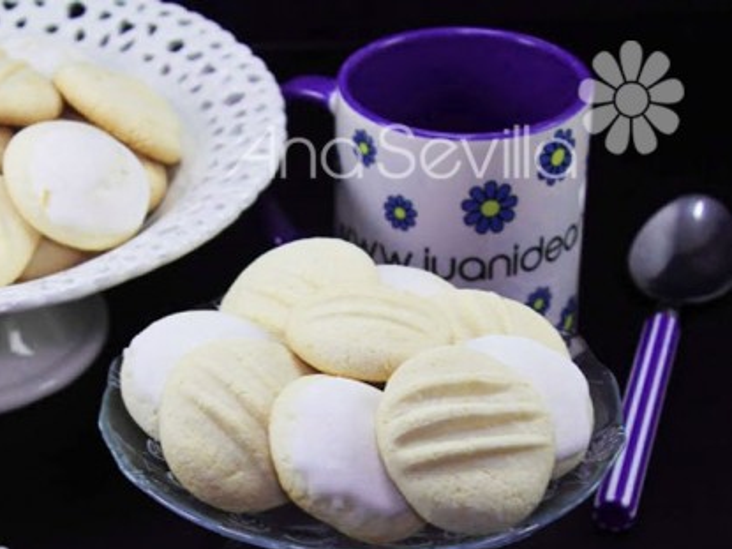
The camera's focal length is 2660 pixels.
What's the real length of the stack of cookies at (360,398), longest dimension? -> 14.1 cm
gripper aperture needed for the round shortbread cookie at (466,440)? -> 5.8 cm
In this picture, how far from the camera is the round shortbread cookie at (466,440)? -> 78.8 cm
